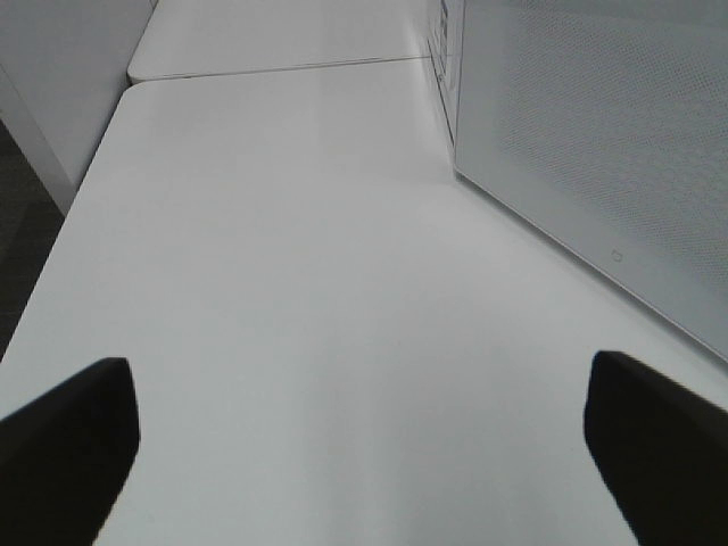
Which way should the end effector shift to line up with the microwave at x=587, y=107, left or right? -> Right
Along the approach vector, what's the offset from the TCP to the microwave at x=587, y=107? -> 266 mm
